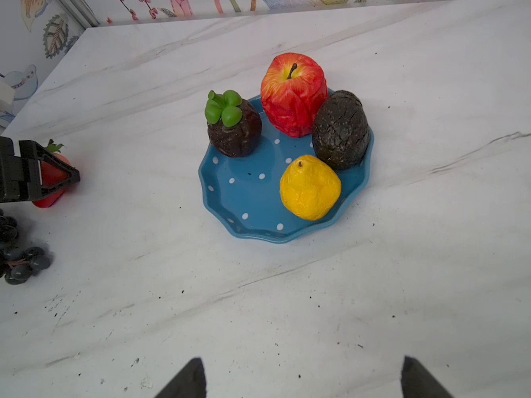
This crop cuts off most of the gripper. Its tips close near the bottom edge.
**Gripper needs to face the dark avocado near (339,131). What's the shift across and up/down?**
Right: 3.1 cm, then up: 5.2 cm.

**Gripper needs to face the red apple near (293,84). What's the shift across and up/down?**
Left: 1.1 cm, then up: 8.7 cm.

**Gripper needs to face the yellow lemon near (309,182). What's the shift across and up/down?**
Right: 0.5 cm, then up: 1.7 cm.

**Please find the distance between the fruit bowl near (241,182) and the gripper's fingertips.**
24.8 cm.

